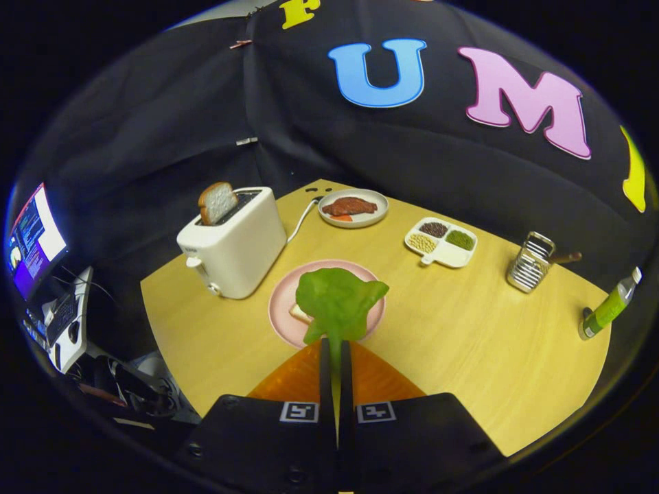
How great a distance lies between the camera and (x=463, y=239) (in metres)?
0.46

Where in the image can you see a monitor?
[34, 240]

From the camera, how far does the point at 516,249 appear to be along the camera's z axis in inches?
16.39

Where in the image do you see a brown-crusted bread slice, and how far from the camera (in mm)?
(217, 202), 376 mm

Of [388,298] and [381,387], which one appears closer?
[381,387]

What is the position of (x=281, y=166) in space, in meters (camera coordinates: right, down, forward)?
(-0.234, -0.450, 1.013)

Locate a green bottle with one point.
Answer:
(609, 307)

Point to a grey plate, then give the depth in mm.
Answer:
(353,208), 617 mm

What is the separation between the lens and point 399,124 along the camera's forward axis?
52.9 centimetres

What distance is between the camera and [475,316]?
0.31m

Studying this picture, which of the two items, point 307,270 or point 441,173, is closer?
point 307,270

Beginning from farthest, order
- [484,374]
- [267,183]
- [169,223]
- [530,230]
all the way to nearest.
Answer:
[267,183] → [169,223] → [530,230] → [484,374]

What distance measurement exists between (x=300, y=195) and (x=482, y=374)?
78.4cm

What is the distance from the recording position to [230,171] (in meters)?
0.95

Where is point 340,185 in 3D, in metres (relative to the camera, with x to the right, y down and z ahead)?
(0.037, -0.260, 0.802)

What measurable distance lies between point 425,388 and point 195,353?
0.40 meters

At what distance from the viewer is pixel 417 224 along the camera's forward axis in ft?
1.75

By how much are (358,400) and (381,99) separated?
72.5 centimetres

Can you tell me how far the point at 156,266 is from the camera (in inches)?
34.30

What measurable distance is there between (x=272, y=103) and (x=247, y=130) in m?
0.20

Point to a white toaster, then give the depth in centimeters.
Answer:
[233,243], 36.0 centimeters

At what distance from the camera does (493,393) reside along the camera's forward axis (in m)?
0.19

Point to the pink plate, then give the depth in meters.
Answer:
(282, 302), 0.373 meters
